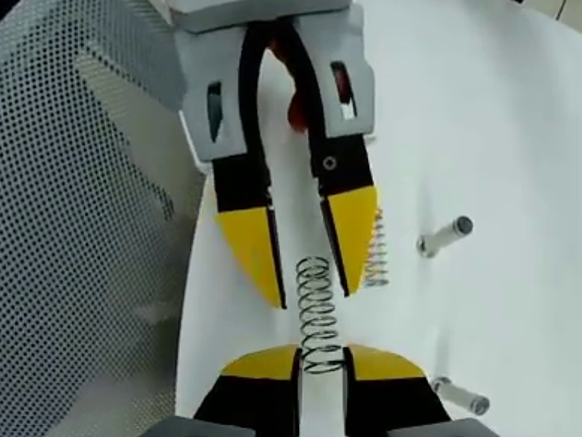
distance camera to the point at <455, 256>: 8.1 inches
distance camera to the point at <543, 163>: 8.9 inches
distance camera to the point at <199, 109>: 4.8 inches
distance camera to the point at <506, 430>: 6.3 inches
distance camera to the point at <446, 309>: 7.7 inches
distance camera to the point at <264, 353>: 4.2 inches
